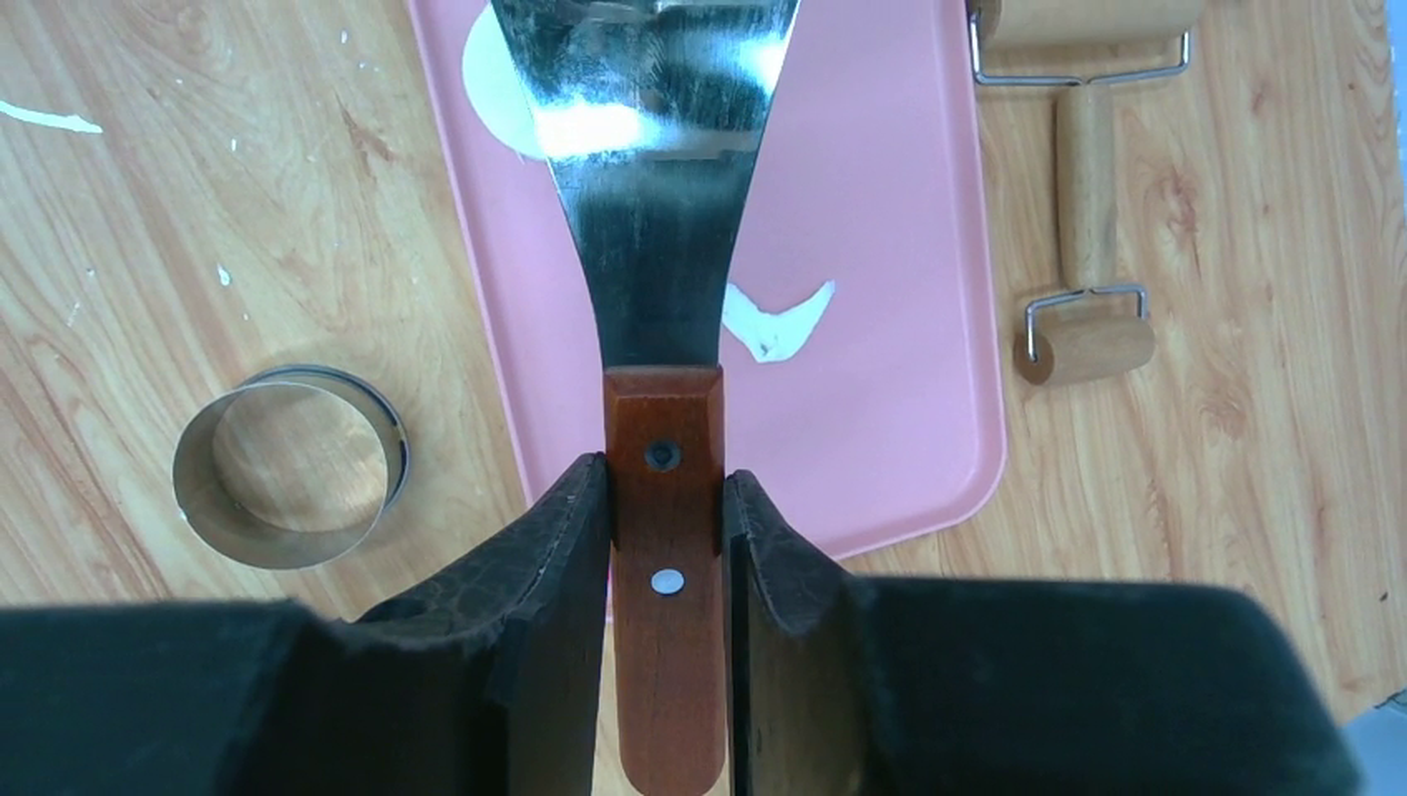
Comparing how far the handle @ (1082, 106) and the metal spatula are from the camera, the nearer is the metal spatula.
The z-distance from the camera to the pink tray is 330 mm.
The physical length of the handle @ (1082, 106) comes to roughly 88 mm.
